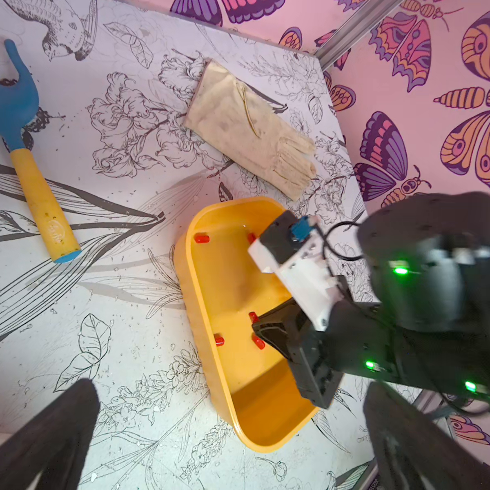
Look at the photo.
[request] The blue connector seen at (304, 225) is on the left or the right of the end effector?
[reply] right
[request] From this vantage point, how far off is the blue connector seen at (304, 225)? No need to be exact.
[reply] about 9 inches
